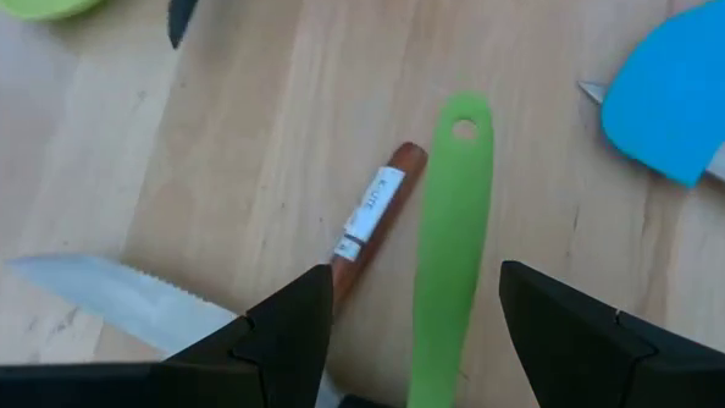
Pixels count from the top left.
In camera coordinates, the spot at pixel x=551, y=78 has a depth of 142 mm.
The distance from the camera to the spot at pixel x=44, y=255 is 159 mm.
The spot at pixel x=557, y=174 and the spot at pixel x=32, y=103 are 217 mm apart.
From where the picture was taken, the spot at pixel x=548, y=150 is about 138 mm away.
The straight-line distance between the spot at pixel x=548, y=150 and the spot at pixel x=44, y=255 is 197 mm.
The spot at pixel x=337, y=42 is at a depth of 158 mm.
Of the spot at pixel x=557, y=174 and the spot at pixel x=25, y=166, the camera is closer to the spot at pixel x=557, y=174.
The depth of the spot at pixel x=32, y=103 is 175 mm.
